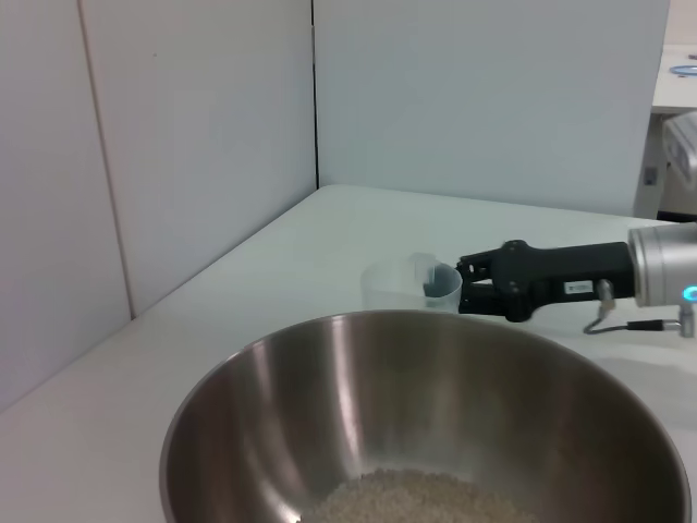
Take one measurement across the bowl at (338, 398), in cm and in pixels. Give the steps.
Physical size ≈ 21.8 cm
Opposite edges: (174, 416), (653, 416)
Apparent size = 653 − 174 = 479 px
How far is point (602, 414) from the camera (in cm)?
33.0
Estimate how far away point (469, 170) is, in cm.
82.1
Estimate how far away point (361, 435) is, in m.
0.391
